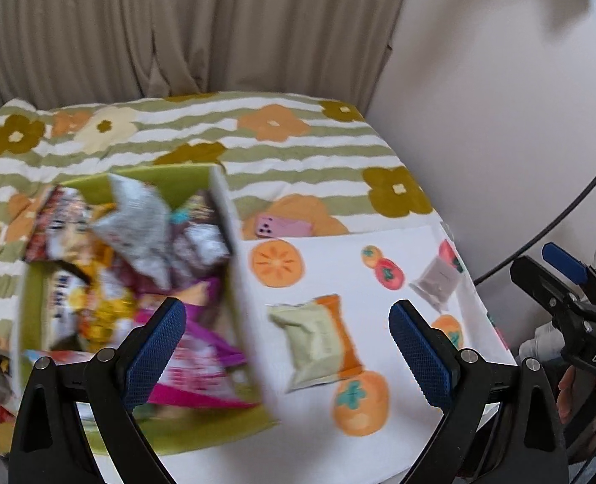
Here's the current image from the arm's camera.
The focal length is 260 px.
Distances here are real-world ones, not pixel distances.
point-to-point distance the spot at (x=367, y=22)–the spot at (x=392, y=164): 81.8 cm
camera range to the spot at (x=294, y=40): 101.2 cm
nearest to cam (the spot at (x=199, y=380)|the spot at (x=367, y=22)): the spot at (x=199, y=380)
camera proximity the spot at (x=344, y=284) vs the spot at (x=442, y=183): the spot at (x=344, y=284)
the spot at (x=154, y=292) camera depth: 26.8 cm
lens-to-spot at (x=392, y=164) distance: 95.0 cm
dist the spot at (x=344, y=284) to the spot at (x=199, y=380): 26.5 cm
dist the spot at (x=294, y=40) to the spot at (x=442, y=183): 98.3 cm
